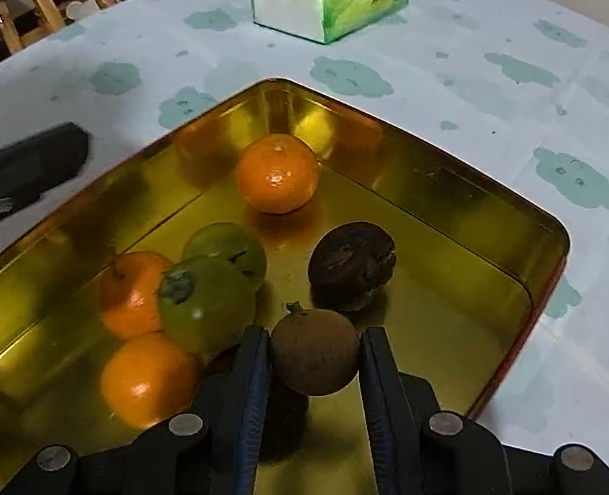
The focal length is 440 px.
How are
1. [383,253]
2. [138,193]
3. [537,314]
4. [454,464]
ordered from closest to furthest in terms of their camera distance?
[454,464], [537,314], [383,253], [138,193]

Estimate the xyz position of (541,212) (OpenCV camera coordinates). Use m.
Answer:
(0.094, -0.013, 0.157)

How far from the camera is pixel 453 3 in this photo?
0.411 meters

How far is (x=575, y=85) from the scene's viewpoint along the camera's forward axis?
30.7 cm

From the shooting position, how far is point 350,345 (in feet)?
0.380

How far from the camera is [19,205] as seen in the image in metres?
0.102

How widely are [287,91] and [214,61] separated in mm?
153

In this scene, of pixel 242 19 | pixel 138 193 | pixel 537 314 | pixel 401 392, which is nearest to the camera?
pixel 401 392

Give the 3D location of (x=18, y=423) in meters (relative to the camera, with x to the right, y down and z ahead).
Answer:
(-0.131, 0.082, 0.160)

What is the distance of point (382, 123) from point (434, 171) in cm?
3.3

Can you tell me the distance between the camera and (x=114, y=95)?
0.321 meters

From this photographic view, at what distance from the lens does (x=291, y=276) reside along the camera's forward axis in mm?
205

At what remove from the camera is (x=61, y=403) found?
167 millimetres

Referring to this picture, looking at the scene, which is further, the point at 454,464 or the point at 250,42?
the point at 250,42

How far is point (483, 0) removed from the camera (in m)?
0.423

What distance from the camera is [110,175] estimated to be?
18.7 centimetres

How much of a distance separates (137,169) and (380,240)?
0.382 feet

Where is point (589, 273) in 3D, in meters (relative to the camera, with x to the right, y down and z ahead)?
(0.148, 0.015, 0.197)

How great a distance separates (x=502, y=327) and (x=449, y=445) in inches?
5.05

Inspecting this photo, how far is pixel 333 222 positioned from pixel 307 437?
108 mm

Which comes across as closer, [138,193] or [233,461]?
[233,461]

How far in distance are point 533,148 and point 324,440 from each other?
0.728ft
